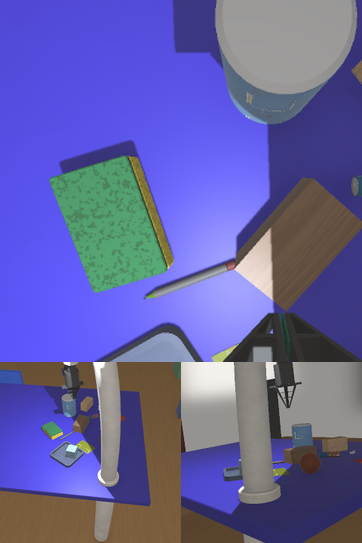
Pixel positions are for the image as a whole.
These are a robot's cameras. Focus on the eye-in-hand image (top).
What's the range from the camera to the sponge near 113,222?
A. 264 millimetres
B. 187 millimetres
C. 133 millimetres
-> A
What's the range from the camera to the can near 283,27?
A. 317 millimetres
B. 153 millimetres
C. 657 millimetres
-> B
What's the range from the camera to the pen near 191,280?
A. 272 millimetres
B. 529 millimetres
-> A
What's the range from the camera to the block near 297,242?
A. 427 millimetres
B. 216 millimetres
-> B
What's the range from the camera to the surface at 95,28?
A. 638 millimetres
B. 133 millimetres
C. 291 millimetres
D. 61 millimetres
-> C
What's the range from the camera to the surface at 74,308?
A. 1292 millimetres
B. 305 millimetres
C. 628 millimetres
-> B
